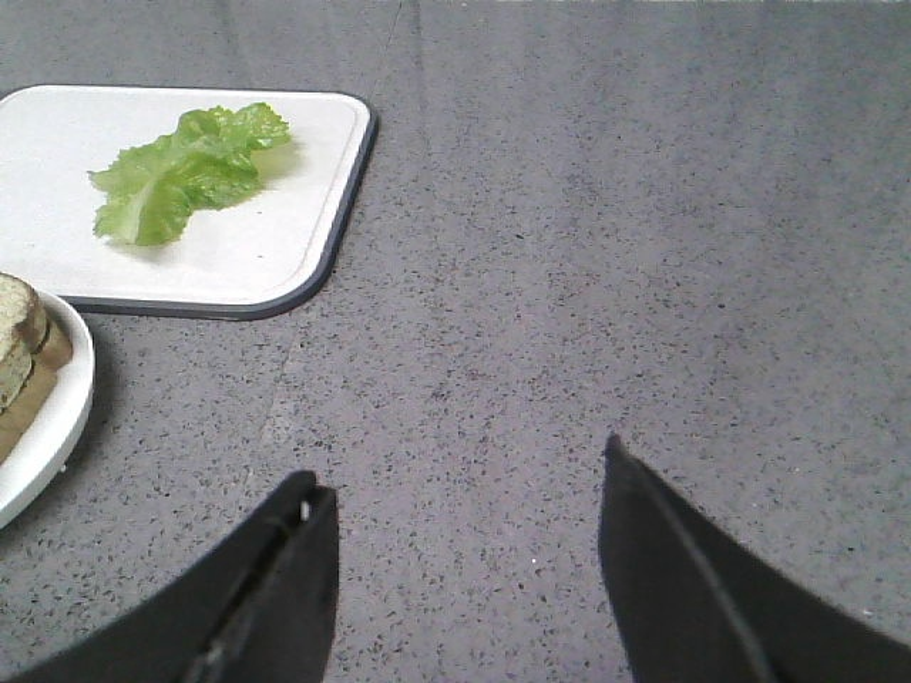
If x were measured leftward from the right edge, which of the lettuce and the image centre would have the higher x, the centre or the object?
Options: the object | the centre
the object
From the camera's view, to sweep the lettuce away from the gripper, do you sweep to the right?
Options: no | yes
no
